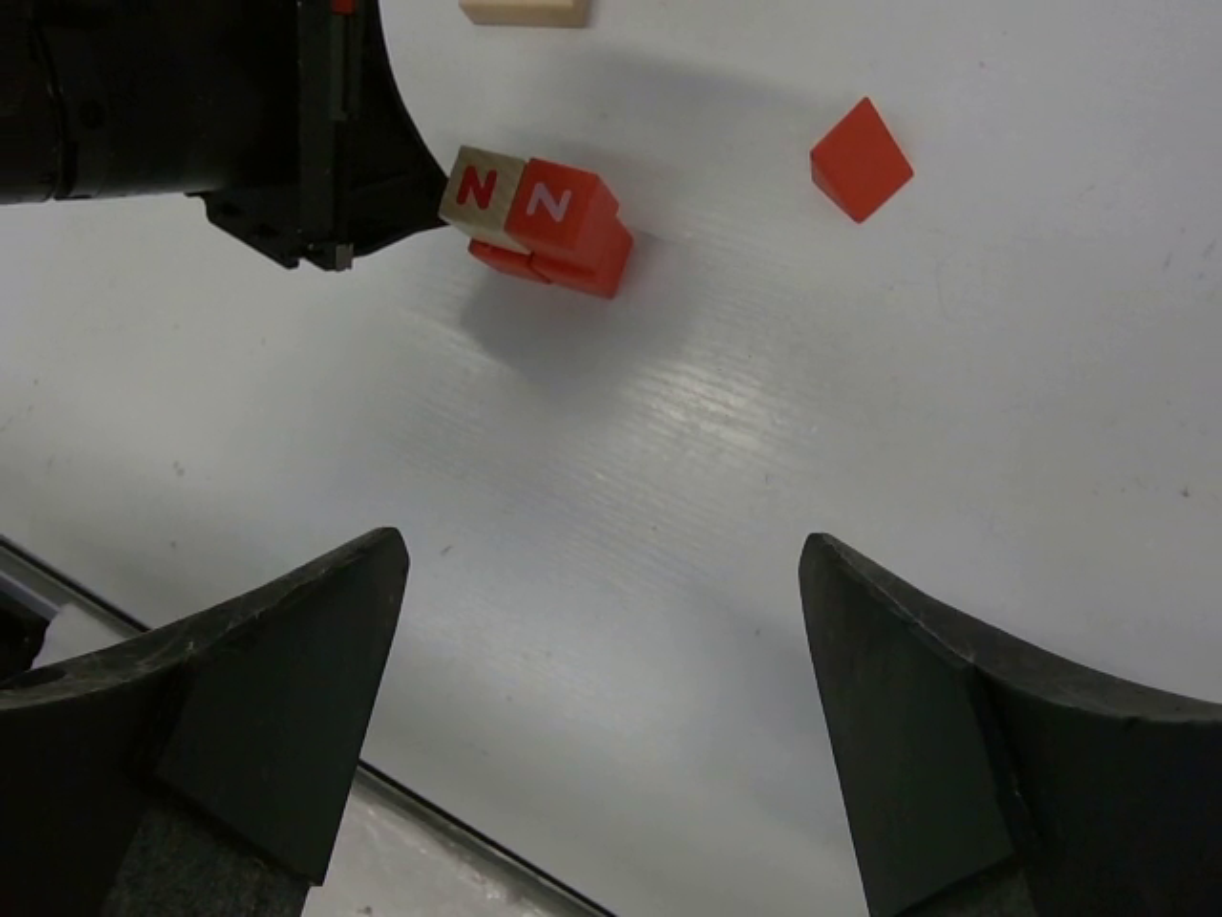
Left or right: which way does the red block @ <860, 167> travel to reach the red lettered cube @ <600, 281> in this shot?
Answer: Left
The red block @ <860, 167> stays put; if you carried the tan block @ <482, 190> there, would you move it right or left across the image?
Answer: Right
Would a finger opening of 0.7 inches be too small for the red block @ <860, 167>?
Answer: Yes
